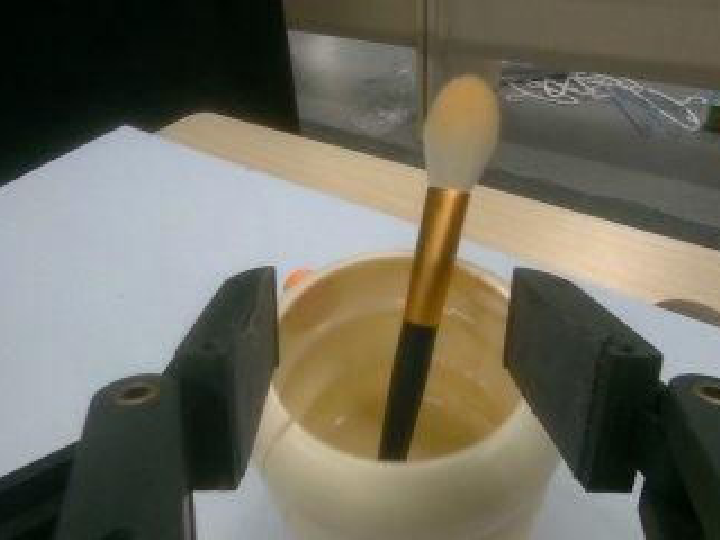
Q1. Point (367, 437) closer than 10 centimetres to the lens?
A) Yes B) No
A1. B) No

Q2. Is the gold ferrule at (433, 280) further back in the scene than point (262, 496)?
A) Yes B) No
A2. B) No

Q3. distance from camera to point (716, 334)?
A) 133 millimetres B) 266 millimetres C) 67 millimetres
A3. B) 266 millimetres

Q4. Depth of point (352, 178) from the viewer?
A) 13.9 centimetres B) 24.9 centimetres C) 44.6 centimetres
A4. C) 44.6 centimetres

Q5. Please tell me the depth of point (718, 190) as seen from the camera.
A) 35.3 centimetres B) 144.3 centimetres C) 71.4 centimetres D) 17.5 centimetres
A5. B) 144.3 centimetres

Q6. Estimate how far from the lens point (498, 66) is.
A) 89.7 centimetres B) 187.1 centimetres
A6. B) 187.1 centimetres

